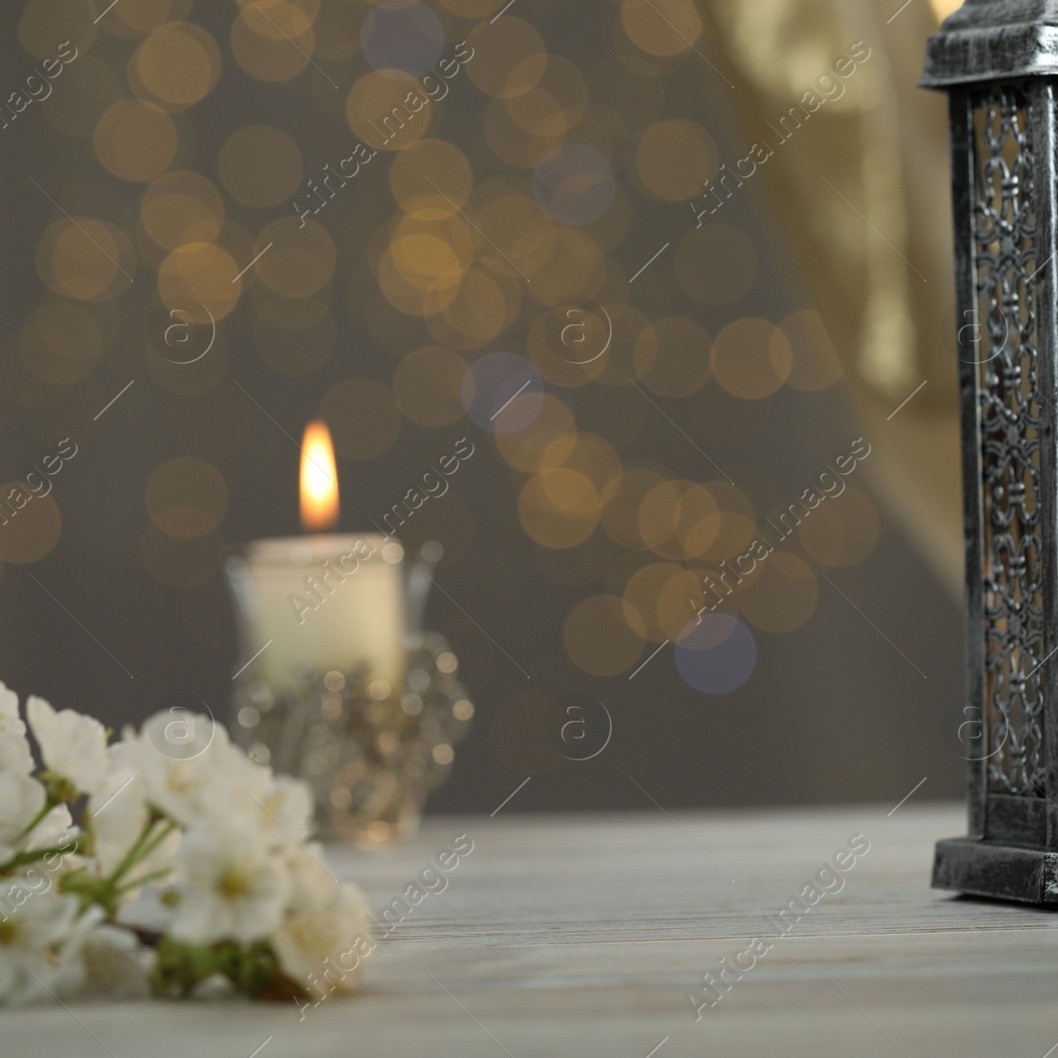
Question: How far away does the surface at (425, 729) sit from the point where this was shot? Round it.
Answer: 32 in

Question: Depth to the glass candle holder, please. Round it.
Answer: 31 in

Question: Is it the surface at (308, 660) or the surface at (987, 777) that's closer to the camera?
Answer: the surface at (987, 777)

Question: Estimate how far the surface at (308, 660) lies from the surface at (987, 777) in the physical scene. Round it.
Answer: 10 in

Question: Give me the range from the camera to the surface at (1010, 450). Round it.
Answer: 26 in

